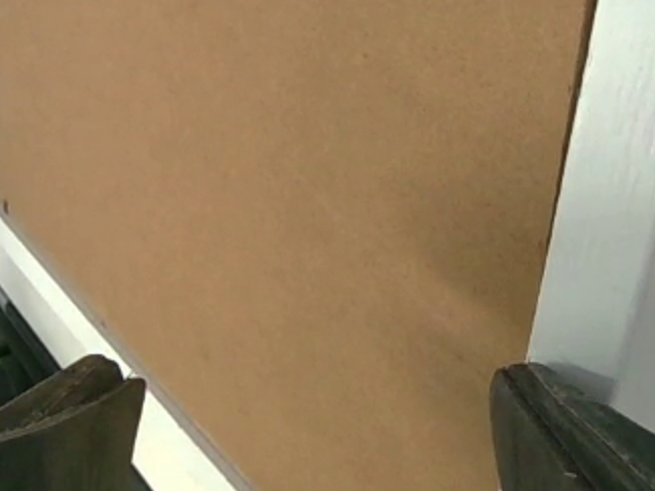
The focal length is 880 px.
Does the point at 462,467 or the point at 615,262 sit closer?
the point at 615,262

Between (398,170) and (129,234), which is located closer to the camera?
(398,170)

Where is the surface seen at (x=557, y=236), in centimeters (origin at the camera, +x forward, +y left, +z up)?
(13.7, -3.6, 0.1)

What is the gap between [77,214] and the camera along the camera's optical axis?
0.339m

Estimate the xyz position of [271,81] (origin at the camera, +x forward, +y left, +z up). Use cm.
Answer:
(20.7, 1.3, 3.8)

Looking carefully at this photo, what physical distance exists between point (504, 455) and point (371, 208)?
0.063 m

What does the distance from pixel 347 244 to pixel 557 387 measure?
0.079m

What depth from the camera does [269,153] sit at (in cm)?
21.5

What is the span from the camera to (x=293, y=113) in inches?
7.97

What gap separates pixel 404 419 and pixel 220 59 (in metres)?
0.102

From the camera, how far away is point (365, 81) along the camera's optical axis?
178 millimetres

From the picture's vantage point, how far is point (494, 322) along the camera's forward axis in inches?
6.42

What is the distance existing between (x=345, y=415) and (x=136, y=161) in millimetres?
118

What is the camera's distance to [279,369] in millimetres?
235

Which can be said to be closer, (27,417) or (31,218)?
(27,417)

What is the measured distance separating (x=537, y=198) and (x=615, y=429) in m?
0.052

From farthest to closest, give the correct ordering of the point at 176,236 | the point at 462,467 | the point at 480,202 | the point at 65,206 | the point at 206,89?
the point at 65,206 → the point at 176,236 → the point at 206,89 → the point at 462,467 → the point at 480,202

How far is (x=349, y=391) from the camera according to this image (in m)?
0.209

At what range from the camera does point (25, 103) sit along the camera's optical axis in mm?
361

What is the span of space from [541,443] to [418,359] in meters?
0.065

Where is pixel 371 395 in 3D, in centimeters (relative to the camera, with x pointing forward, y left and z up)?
(20.1, -1.0, -3.5)

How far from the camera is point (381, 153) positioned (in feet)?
0.589

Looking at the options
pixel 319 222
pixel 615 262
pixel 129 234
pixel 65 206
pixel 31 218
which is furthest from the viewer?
pixel 31 218
